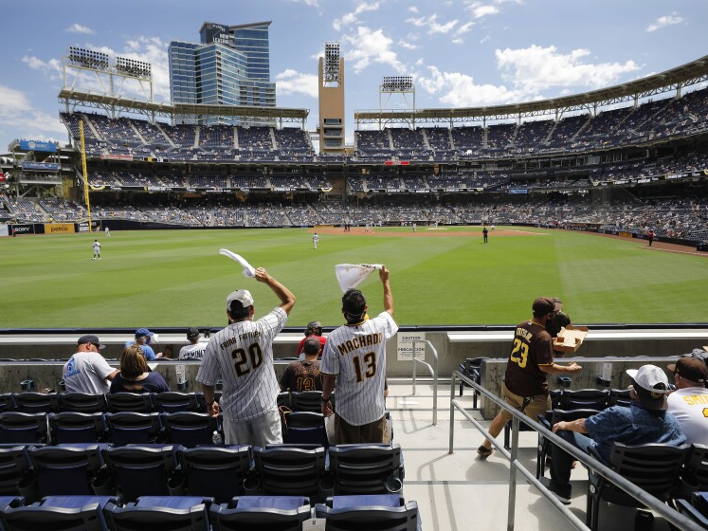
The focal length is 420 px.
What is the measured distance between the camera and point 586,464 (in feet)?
8.69

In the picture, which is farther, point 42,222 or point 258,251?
point 42,222

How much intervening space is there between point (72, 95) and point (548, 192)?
283 ft

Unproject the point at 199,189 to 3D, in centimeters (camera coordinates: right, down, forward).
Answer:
(-2903, -1432, 7839)

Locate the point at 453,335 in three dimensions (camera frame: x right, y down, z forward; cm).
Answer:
(207, 145, 874)

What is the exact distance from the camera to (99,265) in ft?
82.6

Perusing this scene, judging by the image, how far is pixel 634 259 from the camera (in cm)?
2599

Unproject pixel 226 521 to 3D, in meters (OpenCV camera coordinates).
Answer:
(-0.78, 1.57, 2.57)

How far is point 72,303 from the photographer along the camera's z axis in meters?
15.5

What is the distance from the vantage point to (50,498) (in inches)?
117

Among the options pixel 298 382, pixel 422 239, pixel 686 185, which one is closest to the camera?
pixel 298 382

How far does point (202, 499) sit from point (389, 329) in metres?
2.13

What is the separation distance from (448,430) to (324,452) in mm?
3094

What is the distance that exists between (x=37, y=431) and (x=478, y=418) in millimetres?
5742

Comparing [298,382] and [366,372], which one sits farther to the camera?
[298,382]

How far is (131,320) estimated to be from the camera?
13177 millimetres

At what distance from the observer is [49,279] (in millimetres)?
20842

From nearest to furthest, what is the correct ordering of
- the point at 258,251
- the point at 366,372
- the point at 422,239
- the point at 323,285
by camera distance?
the point at 366,372 < the point at 323,285 < the point at 258,251 < the point at 422,239

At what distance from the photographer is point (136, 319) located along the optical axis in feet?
43.5

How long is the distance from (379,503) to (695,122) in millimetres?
69864

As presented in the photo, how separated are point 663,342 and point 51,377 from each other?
11.3 m

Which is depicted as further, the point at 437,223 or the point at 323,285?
the point at 437,223

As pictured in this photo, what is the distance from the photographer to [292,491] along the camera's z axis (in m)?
3.50
